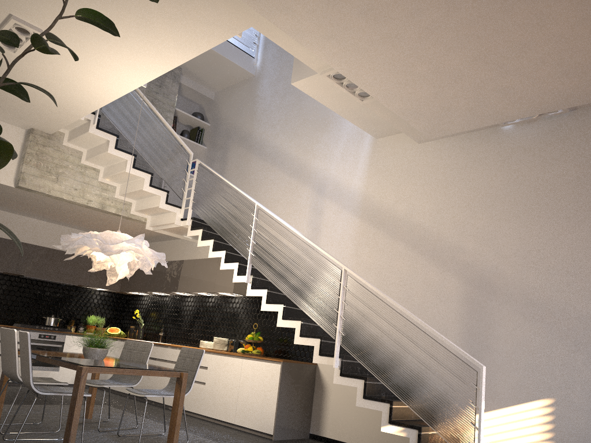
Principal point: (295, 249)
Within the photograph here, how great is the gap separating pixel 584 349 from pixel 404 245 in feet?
6.93

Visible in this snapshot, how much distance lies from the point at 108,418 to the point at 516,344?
14.8 feet

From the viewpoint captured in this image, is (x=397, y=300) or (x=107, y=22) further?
(x=397, y=300)

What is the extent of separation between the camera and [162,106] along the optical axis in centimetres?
837

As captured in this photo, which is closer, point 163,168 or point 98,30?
point 98,30

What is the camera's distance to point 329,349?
17.3 ft

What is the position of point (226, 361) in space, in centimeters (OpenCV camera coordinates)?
(-89, 144, 659)

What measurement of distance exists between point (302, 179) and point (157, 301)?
3.74m

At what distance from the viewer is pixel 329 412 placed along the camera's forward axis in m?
6.05

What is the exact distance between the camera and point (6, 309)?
27.5 feet

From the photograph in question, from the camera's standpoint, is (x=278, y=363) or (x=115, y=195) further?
(x=115, y=195)

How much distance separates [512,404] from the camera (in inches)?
184

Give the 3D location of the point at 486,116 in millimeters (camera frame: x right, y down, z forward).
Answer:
(1838, -1286, 4923)

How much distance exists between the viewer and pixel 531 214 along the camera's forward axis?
4.92 metres

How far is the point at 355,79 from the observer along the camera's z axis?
454 cm

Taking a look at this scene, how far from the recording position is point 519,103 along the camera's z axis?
15.2 ft

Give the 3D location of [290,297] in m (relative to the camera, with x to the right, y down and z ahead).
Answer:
(-0.06, 0.52, 5.58)

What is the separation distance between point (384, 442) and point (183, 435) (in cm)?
214

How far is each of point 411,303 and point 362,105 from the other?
2245 millimetres

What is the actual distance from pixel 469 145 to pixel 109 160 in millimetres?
4816

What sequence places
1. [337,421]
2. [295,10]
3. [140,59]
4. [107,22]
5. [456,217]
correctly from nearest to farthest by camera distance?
[107,22]
[295,10]
[140,59]
[456,217]
[337,421]

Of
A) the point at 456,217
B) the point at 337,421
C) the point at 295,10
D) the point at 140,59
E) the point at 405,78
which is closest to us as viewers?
the point at 295,10

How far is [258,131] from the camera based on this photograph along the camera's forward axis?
27.0ft
